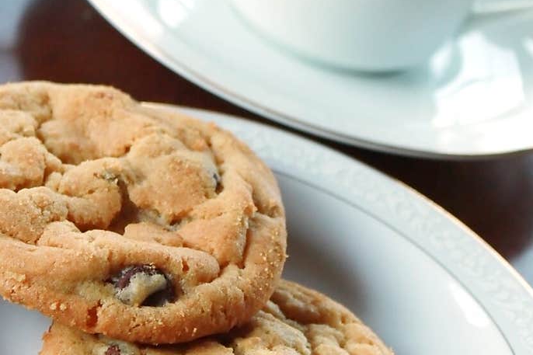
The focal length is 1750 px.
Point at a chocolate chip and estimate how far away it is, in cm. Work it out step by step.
Position in the image: (137, 285)
Edges: (110, 279), (174, 293)
Size in pixels = √((174 - 110)² + (293 - 279)²) = 66 px
Actual size ≈ 1.2 cm
Depth = focal length · actual size / size in pixels = 1750 · 1.2 / 66 = 31.8 cm
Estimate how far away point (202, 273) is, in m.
0.331
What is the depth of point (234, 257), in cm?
33.9
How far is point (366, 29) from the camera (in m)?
0.422
